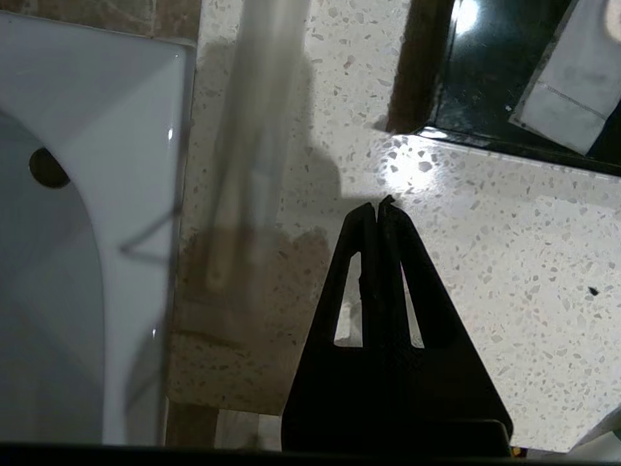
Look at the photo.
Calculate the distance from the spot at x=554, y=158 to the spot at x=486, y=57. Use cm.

The distance from the spot at x=554, y=158 to the spot at x=486, y=57 is 6 centimetres.

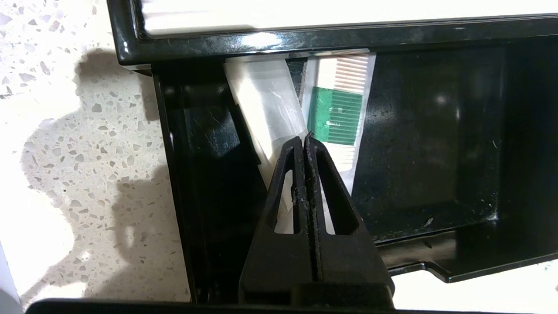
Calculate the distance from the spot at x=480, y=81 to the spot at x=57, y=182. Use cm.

The distance from the spot at x=480, y=81 to the spot at x=57, y=182 is 25 centimetres.

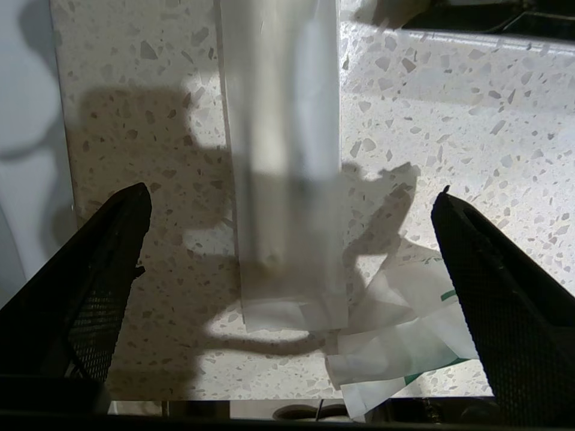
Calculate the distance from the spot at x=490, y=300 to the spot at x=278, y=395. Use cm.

The distance from the spot at x=490, y=300 to the spot at x=278, y=395 is 12 centimetres.

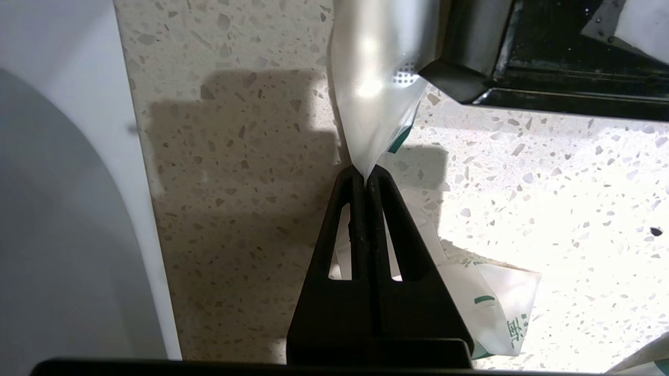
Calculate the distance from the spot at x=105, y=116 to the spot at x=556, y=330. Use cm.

The distance from the spot at x=105, y=116 to the spot at x=556, y=330 is 23 centimetres.

